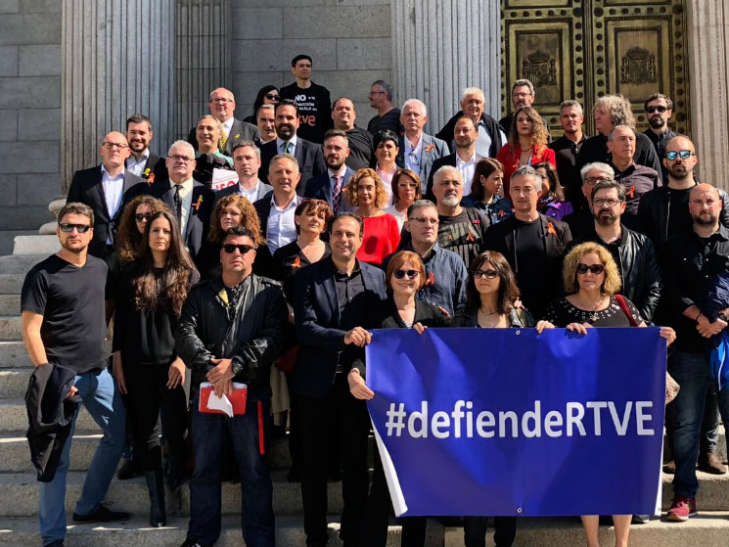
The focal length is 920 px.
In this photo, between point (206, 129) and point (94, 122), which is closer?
point (206, 129)

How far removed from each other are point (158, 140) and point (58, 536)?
5.94m

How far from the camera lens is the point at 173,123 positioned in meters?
11.1

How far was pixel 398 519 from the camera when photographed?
19.8ft

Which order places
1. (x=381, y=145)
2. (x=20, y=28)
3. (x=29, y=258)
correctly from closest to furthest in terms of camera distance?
(x=381, y=145) < (x=29, y=258) < (x=20, y=28)

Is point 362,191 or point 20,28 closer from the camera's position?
point 362,191

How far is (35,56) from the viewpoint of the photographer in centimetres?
1405

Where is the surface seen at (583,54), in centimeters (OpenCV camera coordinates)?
(327, -327, 1358)

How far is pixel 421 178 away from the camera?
838 cm

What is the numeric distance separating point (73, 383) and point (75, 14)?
602 cm

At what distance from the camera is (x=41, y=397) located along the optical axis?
18.6 ft

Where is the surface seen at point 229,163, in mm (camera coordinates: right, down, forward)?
(-1238, -1007, 8504)

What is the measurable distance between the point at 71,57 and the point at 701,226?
7.41 m

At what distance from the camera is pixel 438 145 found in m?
8.51

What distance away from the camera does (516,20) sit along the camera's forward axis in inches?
540

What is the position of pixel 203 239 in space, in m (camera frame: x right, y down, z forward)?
(-1.27, -0.27, 7.27)

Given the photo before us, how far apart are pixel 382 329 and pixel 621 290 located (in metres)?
1.63

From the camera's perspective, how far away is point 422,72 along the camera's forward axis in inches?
397

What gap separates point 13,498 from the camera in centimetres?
657

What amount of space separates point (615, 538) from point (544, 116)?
8973 mm

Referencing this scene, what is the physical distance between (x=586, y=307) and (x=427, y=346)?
1029 mm

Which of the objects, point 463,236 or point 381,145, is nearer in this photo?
point 463,236

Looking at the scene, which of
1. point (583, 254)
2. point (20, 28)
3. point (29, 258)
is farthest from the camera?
point (20, 28)
